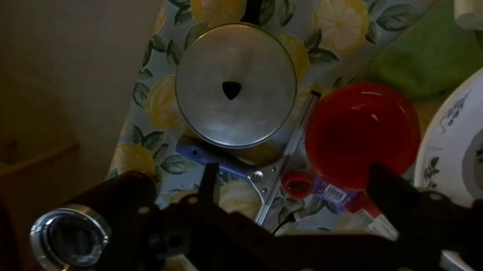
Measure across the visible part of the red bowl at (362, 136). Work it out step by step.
Real size ≈ 14.7 cm
Edge pixels: (308, 158), (415, 112)
Size in pixels = √((415 − 308)² + (158 − 112)²) = 116 px
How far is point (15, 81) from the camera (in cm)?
128.7
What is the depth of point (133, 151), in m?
0.463
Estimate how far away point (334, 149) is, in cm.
41.5
